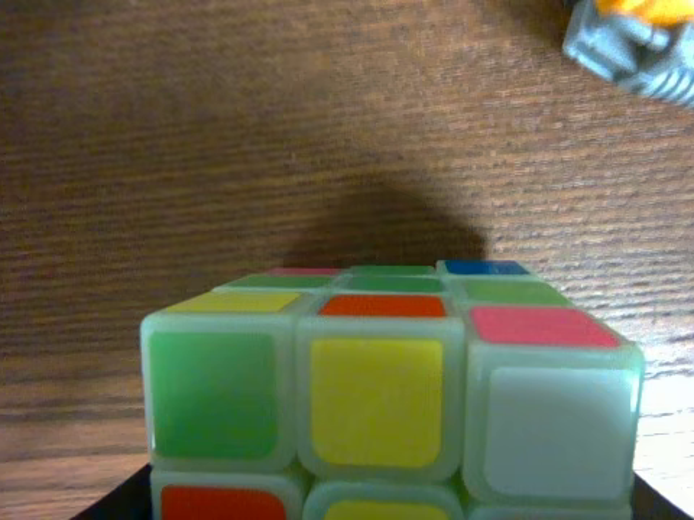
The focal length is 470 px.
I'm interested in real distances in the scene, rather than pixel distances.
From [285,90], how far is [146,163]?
3.6 centimetres

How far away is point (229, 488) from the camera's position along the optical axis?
62mm

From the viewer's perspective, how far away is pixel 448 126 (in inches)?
4.18

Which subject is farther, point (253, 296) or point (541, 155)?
point (541, 155)

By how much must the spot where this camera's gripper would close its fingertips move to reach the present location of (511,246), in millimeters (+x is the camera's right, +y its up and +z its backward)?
(34, 38, -14)

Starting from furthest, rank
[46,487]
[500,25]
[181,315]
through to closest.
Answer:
[46,487] → [500,25] → [181,315]

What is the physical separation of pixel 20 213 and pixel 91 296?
25mm

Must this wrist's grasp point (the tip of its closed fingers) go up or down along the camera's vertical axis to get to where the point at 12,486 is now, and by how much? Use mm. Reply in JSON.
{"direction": "down", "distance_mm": 24}

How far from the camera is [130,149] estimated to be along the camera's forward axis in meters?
0.111

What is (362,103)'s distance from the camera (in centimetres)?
10.7

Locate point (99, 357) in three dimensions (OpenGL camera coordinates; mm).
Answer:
(-61, -24, -118)

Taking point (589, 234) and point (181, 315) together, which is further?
point (589, 234)

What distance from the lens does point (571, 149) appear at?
0.105m

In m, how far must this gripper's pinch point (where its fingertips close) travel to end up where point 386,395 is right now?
0.042

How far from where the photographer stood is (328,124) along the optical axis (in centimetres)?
10.8

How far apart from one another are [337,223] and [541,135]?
0.168 feet

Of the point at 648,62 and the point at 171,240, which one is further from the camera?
the point at 171,240

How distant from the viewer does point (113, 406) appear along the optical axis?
0.120 metres

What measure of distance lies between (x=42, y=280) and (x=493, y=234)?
0.109m

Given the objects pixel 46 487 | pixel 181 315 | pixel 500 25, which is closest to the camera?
pixel 181 315

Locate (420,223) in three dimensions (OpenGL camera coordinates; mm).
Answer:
(17, 9, -109)

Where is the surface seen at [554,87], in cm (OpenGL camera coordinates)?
(4.7, 3.9, -10.4)

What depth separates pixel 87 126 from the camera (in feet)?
0.362

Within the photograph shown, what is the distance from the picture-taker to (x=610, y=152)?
10.5 centimetres

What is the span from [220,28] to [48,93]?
4.2cm

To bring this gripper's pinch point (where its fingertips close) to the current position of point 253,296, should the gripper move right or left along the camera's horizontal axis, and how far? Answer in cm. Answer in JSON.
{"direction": "left", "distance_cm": 1.9}
